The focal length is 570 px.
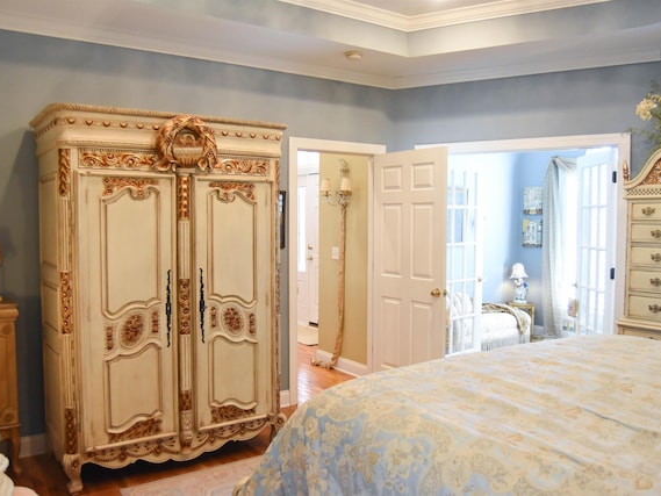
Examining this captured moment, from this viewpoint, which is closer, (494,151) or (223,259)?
(223,259)

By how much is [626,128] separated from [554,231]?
9.66ft

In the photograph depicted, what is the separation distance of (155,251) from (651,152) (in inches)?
132

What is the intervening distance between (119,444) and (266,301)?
1139mm

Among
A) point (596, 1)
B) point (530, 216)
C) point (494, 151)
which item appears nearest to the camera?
point (596, 1)

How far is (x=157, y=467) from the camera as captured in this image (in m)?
3.34

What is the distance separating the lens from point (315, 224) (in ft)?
25.8

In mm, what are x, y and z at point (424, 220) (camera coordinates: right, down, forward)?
(739, -219, 4491)

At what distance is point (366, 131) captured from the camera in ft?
15.7

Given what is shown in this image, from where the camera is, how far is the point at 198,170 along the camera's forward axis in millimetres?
3235

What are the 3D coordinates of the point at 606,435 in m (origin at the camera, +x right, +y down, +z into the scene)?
(0.78, 0.53, 1.61)

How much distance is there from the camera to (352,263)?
5338mm

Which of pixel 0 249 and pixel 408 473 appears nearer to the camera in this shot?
pixel 408 473

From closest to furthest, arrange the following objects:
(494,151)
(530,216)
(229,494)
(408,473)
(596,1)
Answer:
(408,473), (229,494), (596,1), (494,151), (530,216)

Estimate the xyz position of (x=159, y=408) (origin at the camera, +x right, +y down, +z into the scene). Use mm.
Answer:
(-961, 902, 3206)

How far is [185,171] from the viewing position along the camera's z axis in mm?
3192

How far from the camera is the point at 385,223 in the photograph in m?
4.83

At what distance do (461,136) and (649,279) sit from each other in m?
1.79

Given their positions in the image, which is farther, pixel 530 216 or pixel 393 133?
pixel 530 216

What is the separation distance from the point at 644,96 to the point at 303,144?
95.5 inches

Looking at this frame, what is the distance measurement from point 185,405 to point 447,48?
2.99 m

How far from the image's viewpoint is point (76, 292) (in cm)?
295

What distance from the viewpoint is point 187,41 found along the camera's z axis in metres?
3.79
